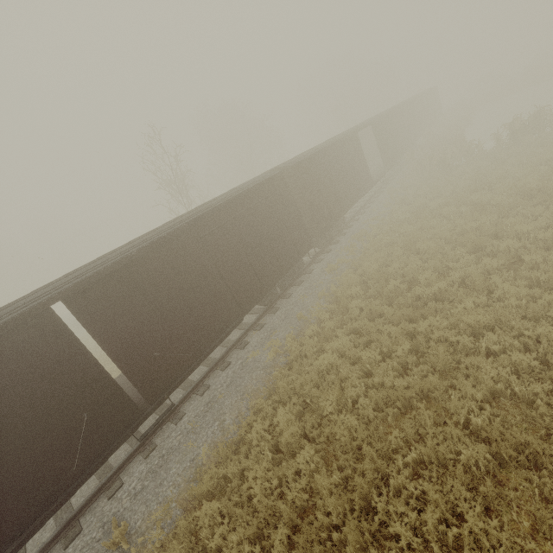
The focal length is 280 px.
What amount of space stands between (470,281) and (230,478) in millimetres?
8427

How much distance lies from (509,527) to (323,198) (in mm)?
12608

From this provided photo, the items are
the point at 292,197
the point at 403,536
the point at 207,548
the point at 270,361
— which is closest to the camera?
the point at 403,536

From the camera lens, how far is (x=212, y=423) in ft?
25.2

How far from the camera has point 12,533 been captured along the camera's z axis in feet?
17.0

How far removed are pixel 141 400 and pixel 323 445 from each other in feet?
16.5

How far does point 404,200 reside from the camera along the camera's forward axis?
56.2 ft

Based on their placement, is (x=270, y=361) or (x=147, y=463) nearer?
(x=147, y=463)

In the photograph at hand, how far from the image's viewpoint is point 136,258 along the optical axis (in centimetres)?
720

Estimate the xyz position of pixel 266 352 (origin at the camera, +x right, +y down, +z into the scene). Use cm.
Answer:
(-34, 260, 950)

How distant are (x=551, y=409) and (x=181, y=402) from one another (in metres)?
8.74

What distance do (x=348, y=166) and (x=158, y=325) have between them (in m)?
14.0

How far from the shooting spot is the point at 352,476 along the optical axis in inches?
208

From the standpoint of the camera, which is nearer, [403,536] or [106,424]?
[403,536]

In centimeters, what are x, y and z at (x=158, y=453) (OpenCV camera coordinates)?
(-315, 473, 739)

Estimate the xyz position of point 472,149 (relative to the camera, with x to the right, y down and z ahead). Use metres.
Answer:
(13.67, -8.90, 19.31)

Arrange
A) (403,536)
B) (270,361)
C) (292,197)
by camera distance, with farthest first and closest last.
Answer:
(292,197) → (270,361) → (403,536)

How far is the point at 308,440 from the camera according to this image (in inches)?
256

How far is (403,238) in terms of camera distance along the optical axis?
12.8 m

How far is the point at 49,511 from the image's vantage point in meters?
5.46

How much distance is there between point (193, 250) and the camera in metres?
8.46

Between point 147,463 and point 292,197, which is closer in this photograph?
point 147,463
